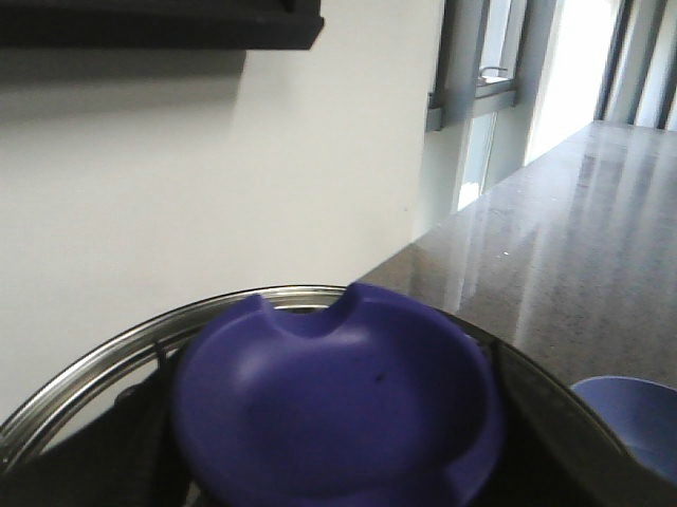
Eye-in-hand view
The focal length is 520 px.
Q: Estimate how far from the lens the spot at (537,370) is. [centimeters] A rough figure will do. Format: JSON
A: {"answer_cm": 10}
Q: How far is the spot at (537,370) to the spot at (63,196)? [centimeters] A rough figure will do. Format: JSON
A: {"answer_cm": 31}
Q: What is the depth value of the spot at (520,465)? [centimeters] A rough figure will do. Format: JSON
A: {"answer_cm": 10}
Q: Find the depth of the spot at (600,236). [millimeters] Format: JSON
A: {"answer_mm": 907}
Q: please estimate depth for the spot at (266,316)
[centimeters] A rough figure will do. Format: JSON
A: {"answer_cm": 12}
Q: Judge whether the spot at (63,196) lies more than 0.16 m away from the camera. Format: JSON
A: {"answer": true}
